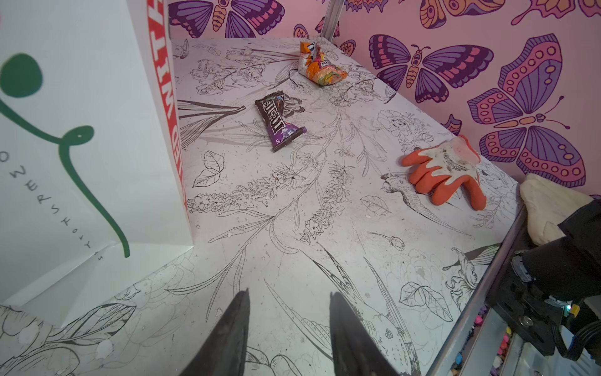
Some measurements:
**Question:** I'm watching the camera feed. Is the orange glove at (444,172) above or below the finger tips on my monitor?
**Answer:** above

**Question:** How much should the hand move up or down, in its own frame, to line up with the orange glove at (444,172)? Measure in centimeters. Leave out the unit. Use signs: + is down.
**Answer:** 6.7

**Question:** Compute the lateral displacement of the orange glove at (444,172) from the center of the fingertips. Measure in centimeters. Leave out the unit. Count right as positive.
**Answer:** 28.2

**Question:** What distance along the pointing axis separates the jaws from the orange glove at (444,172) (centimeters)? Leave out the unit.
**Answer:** 28.8

